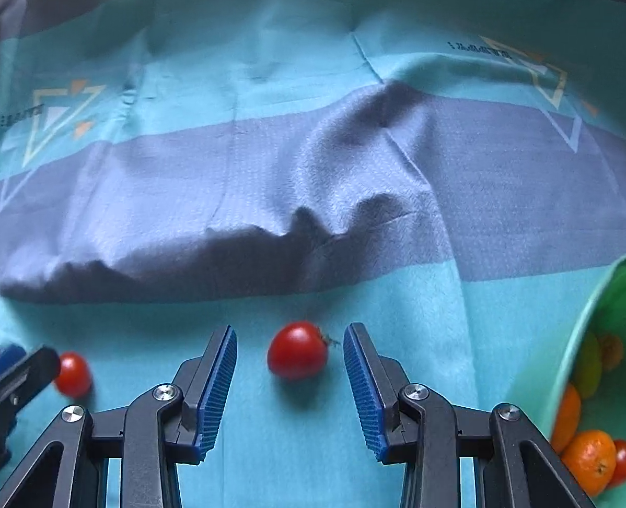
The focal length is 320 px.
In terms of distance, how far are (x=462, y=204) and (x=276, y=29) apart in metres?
0.261

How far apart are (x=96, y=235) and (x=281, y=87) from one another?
19.4 centimetres

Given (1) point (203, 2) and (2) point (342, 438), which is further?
(1) point (203, 2)

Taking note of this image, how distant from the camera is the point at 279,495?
0.129 meters

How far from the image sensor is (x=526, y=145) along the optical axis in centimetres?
21.8

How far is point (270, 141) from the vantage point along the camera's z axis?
0.226 meters

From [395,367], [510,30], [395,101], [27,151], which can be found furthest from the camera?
[510,30]

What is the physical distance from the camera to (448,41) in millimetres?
287

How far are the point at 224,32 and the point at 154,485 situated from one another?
38.0cm

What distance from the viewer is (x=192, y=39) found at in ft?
0.934

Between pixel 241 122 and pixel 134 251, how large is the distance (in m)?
0.137

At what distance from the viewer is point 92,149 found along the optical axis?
0.757ft

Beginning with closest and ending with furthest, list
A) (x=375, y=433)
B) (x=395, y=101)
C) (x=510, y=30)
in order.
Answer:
(x=375, y=433) < (x=395, y=101) < (x=510, y=30)

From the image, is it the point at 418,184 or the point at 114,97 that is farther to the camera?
the point at 114,97

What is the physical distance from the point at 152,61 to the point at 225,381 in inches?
13.98

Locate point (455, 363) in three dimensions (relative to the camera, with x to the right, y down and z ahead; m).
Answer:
(0.062, 0.047, 0.124)

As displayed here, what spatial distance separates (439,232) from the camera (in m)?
0.153

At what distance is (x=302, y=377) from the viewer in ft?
0.487

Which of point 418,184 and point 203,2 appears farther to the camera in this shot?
point 203,2

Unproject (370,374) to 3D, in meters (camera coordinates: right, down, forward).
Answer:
(0.018, 0.036, 0.091)

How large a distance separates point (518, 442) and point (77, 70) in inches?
20.20

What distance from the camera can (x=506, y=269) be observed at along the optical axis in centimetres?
17.5

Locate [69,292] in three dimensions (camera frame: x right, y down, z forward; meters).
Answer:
(-0.150, 0.025, 0.158)
